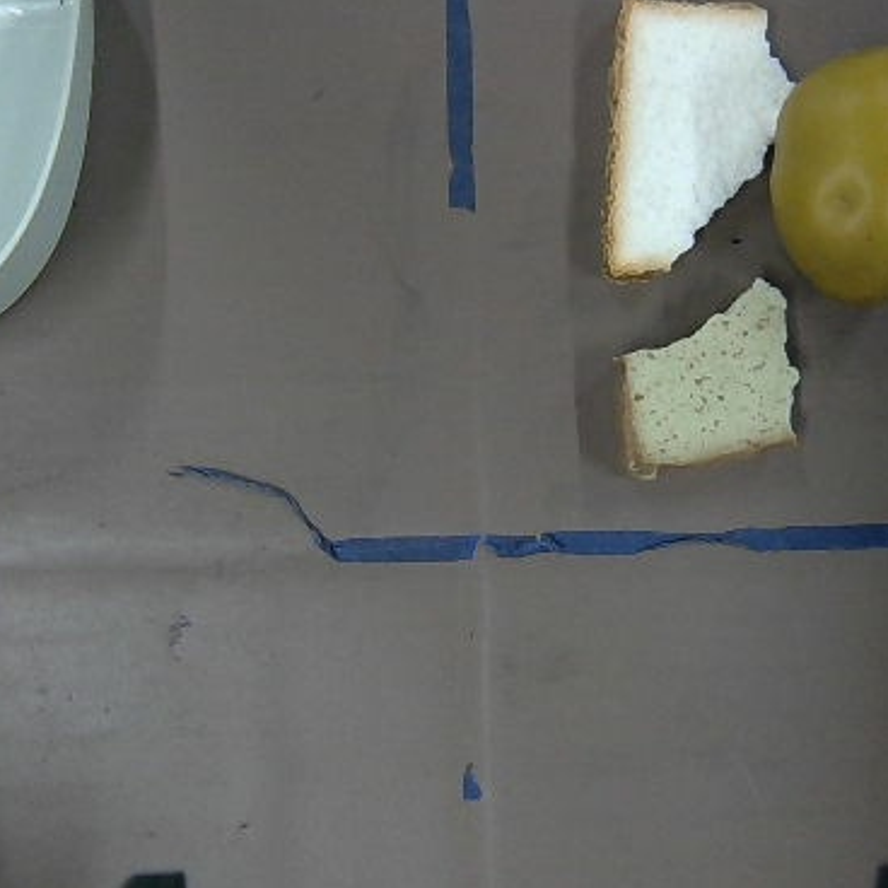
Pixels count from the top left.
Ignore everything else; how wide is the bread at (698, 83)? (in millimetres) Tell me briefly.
Probably around 61 mm.
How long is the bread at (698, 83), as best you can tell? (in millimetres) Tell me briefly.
90 mm end to end.
